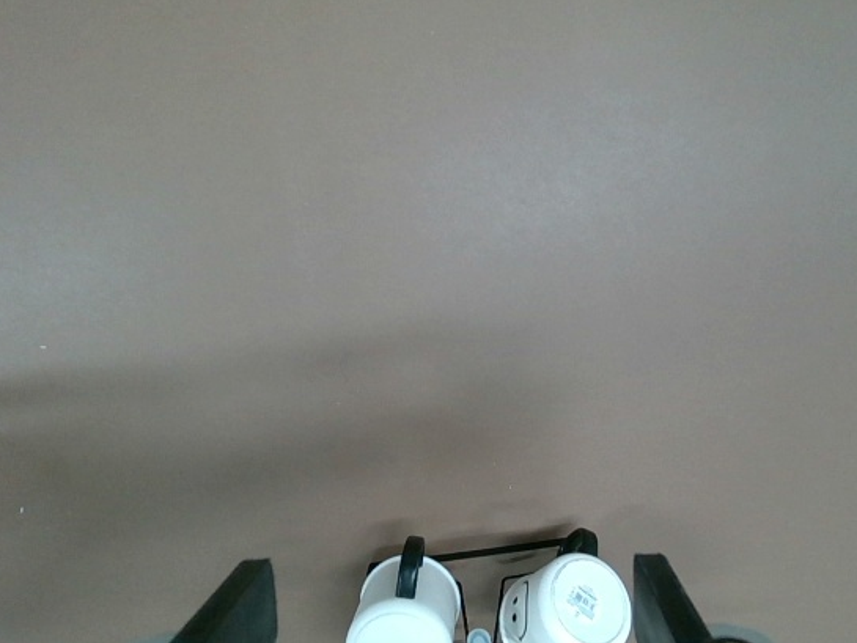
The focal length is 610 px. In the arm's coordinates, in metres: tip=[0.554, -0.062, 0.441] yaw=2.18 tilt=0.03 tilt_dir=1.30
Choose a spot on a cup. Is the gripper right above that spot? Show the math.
Cup: pixel (400, 642)
Where the gripper would land: (472, 343)
Offset right in the image ≈ -0.060 m
Offset up in the image ≈ -0.217 m
Image right, in the arm's axes = (cos(yaw), sin(yaw)) = (cos(2.18), sin(2.18)) = (-0.572, 0.820)
Image up, in the arm's axes = (-sin(yaw), cos(yaw)) = (-0.820, -0.572)
Move = offset right × image right + offset up × image up = -0.060 × (-0.572, 0.820) + (-0.217) × (-0.820, -0.572) = (0.212, 0.075) m
New position = tip + move = (0.554, -0.062) + (0.212, 0.075) = (0.766, 0.013) m
Distance to move = √(0.212² + 0.075²) = 0.225 m
Lined up (within 0.02 m)? 0.225 ≥ 0.02, so no
